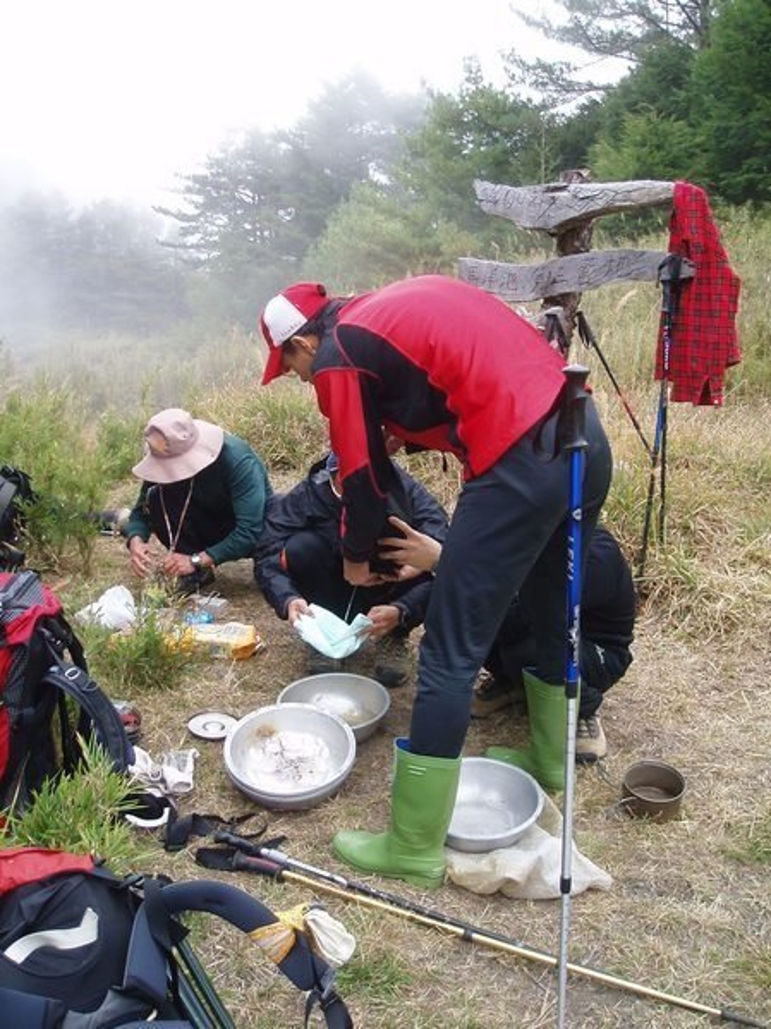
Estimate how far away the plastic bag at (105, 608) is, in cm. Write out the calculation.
Endpoints: (75, 616), (137, 616)
True size ≈ 27.3 cm
Size in pixels = 137 - 75 = 62 px
Focal length ≈ 850 px
Depth = focal length · true size / size in pixels = 850 · 27.3 / 62 = 374.3 cm
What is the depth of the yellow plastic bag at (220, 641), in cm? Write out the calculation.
Endpoints: (191, 641), (261, 641)
True size ≈ 30.2 cm
Size in pixels = 261 - 191 = 70 px
Depth = focal length · true size / size in pixels = 850 · 30.2 / 70 = 366.7 cm
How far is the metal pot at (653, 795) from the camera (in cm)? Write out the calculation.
Endpoints: (621, 789), (685, 789)
True size ≈ 21.1 cm
Size in pixels = 685 - 621 = 64 px
Depth = focal length · true size / size in pixels = 850 · 21.1 / 64 = 280.2 cm
